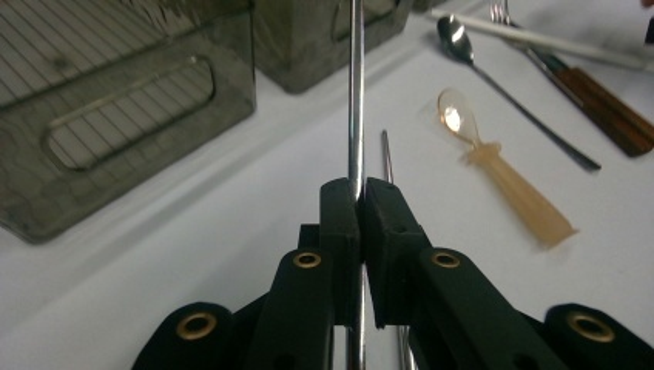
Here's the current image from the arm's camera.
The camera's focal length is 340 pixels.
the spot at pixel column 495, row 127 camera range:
0.262 m
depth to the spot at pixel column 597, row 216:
0.226 m
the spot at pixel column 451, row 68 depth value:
0.296 m
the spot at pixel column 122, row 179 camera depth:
0.183 m
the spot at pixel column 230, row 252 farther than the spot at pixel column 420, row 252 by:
0.108 m
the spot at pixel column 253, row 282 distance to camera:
0.173 m
